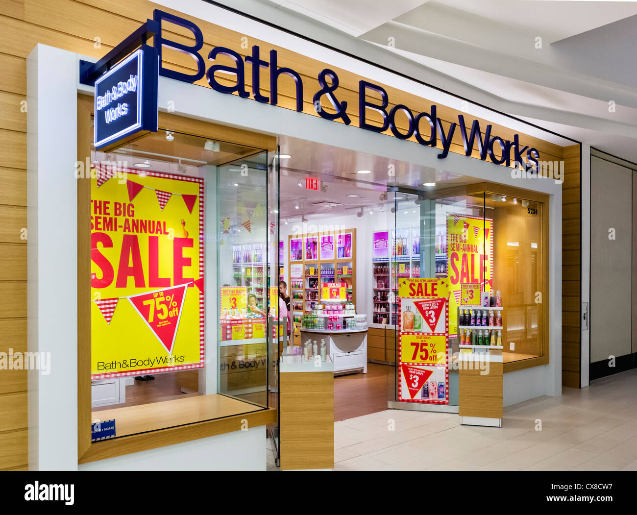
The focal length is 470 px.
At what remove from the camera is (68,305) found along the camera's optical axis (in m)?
2.99

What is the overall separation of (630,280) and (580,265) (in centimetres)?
236

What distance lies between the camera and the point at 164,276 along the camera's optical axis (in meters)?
4.02

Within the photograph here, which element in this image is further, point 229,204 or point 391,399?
point 391,399

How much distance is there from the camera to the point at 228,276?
14.3 ft

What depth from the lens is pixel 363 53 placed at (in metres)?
4.98

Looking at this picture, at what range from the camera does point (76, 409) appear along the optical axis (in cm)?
300

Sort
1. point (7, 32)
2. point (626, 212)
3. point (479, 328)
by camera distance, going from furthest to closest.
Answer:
1. point (626, 212)
2. point (479, 328)
3. point (7, 32)

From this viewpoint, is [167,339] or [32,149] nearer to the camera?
[32,149]

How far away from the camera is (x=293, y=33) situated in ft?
14.3

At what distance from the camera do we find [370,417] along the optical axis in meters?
6.02

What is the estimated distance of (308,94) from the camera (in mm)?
4594

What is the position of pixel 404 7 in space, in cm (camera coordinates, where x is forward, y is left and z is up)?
(388, -71, 206)

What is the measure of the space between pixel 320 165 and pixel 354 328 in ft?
13.9

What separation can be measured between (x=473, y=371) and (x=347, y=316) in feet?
11.4

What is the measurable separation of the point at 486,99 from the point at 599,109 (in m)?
1.48

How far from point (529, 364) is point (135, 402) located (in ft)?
18.4

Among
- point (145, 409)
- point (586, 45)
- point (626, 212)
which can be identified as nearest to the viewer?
point (145, 409)

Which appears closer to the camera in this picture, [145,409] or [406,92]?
[145,409]

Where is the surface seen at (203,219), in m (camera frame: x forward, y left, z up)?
(4.32, 1.06, 0.35)

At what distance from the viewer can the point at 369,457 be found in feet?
15.0

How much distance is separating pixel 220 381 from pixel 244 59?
2863mm

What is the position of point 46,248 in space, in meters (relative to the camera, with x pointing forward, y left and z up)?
(2.92, 1.68, 0.05)
